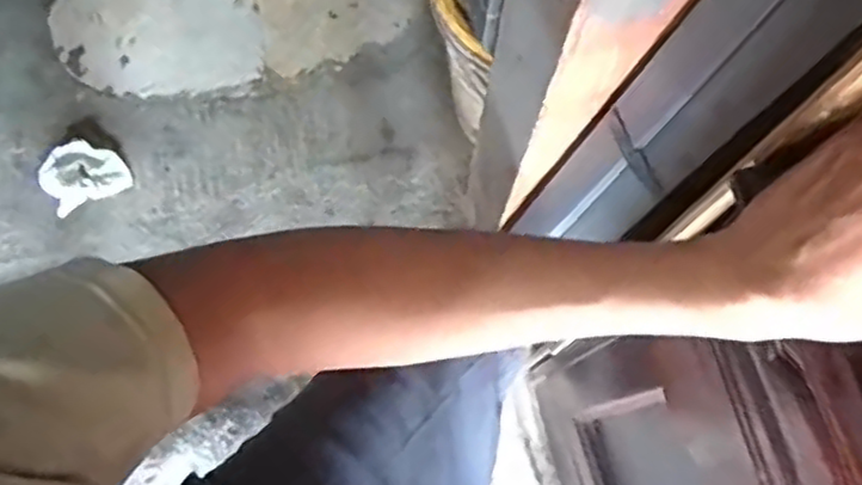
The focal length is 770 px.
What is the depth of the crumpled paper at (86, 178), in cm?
126.6
